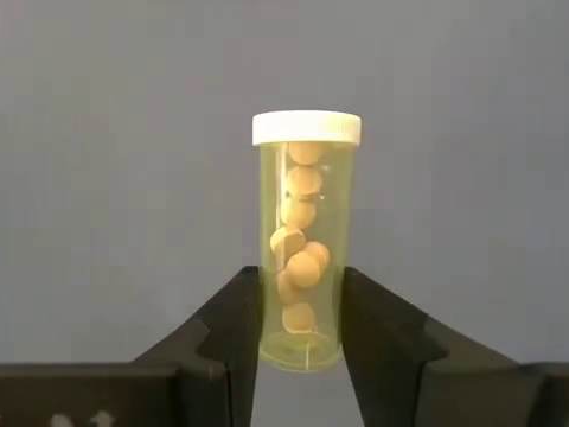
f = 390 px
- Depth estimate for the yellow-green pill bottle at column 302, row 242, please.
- Somewhere near 91 mm.
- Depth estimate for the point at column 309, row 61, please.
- Somewhere near 159 mm.
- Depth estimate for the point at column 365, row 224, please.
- Somewhere near 152 mm.
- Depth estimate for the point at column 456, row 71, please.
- Somewhere near 153 mm.
